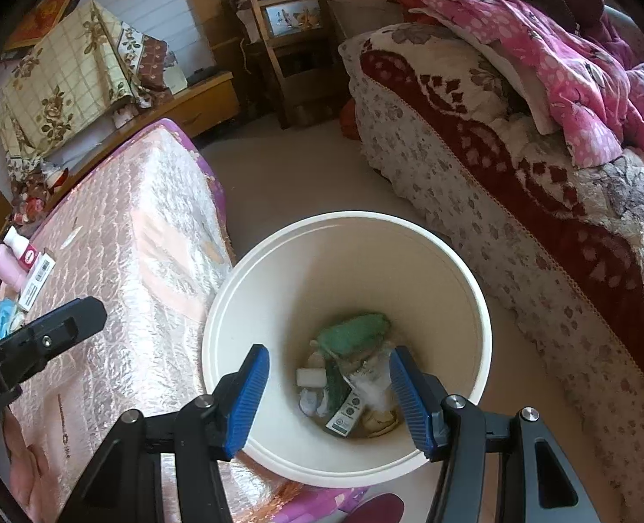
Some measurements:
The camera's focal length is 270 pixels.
Checking point column 251, row 135 against the teal-green cloth near column 355, row 327, the one with less depth is the teal-green cloth near column 355, row 327.
Measured from the camera, point column 303, row 62 is 1108mm away.
The estimated depth of the bucket near column 474, row 290 from the camera is 206mm.
